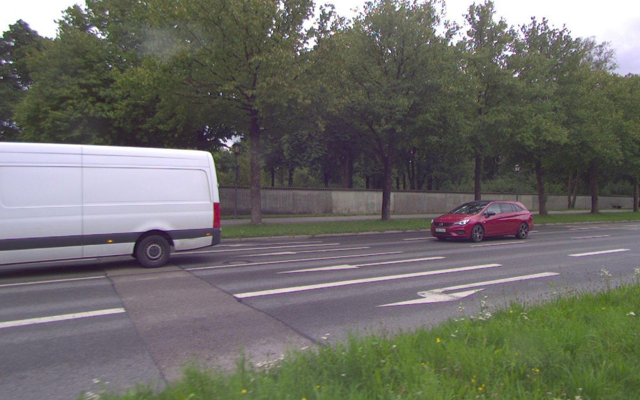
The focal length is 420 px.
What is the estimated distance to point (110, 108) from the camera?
2165 cm

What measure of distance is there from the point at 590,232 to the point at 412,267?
42.3ft

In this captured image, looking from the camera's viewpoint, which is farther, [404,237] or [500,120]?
[500,120]

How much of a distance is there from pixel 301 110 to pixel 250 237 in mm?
5520

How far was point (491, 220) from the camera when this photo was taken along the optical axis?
15520mm

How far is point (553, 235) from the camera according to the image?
16.0 metres

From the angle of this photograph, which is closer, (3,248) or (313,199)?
(3,248)

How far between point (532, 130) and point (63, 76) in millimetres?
25699

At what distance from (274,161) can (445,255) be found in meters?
45.2

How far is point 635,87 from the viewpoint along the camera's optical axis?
111 ft

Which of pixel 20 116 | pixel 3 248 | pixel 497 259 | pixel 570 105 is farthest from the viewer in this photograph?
pixel 570 105

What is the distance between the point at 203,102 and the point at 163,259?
9.78 metres

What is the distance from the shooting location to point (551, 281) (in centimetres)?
743

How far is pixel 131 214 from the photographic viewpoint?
8.82m

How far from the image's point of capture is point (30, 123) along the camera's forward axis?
75.2ft

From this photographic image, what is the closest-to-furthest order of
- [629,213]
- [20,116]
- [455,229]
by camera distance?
[455,229]
[20,116]
[629,213]

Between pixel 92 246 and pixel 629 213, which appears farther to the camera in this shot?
pixel 629 213

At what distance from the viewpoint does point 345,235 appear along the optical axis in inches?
694

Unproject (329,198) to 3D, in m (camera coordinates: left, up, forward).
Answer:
(-0.77, 0.16, 34.34)

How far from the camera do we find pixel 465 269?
8588 millimetres

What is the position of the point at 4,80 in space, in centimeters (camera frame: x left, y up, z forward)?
(2187, 794, 2791)

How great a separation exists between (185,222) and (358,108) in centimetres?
1190

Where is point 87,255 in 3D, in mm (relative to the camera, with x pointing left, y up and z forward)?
(4754, -1093, 8405)
